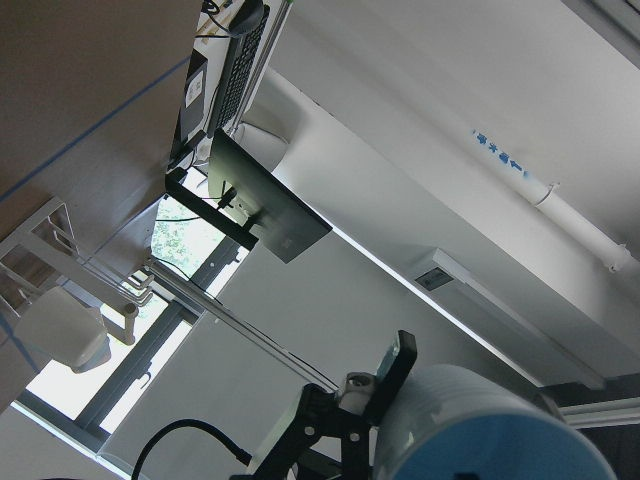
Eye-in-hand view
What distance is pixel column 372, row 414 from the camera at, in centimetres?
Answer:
24.5 centimetres
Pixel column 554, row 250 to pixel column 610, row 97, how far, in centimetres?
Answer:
80.7 centimetres
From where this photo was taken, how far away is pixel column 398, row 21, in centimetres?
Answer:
250.5 centimetres
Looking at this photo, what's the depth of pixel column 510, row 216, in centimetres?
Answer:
247.6 centimetres
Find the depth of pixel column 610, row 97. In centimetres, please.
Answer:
227.0 centimetres
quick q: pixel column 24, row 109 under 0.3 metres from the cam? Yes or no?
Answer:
no
